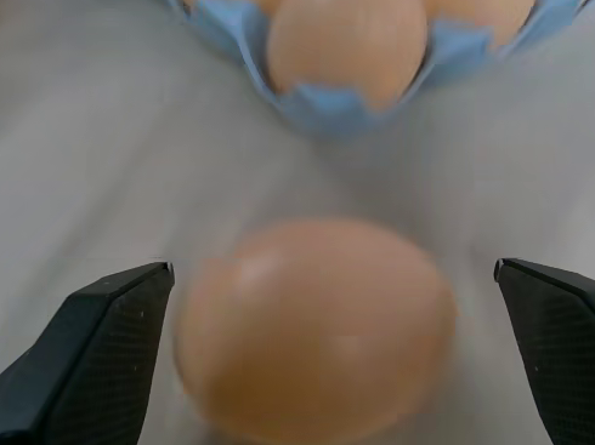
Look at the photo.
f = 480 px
(1) between the spot at (460, 36) and the spot at (581, 394) which is further from camera
Solution: spot at (460, 36)
(2) How far back from the lens is the spot at (177, 354) in inches? Leave out the unit.
Solution: 3.6
(3) Which sits further from the lens, the spot at (249, 313) or the spot at (582, 241)?
Solution: spot at (582, 241)
(4) How much farther than the spot at (395, 394) is the spot at (119, 195) from the camera in inches? Leave out the unit.
Solution: 1.9
(5) Estimate, in the real 3D scene, the distance from the spot at (395, 394) to the spot at (249, 313). Give it in inches. Leave out the unit.
Solution: 1.1
